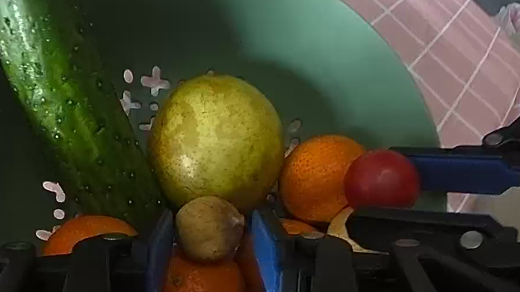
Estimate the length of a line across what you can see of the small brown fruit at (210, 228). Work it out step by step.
Actual size ≈ 2.5 cm
Edges: (210, 196), (210, 262)
Apparent size = 262 - 196 = 66 px
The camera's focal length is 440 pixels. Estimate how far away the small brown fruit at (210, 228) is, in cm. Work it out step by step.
Depth = focal length * actual size / apparent size = 440 * 2.5 / 66 = 16.7 cm
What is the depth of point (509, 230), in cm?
10.4
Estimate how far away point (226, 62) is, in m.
0.247
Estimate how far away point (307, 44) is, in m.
0.225
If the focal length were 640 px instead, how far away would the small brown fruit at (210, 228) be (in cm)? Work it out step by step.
Depth = focal length * actual size / apparent size = 640 * 2.5 / 66 = 24.2 cm
